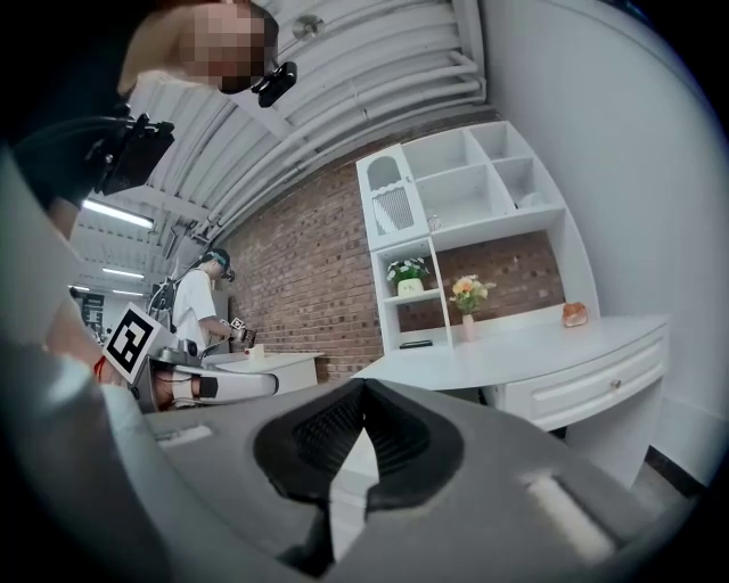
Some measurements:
depth from camera for the desk @ <513, 353>
Reply in plain English.
Maybe 41.1 centimetres.
For this image, determine the depth of pixel <360, 285>. Reply in plain English.
It's roughly 120.2 centimetres from the lens.
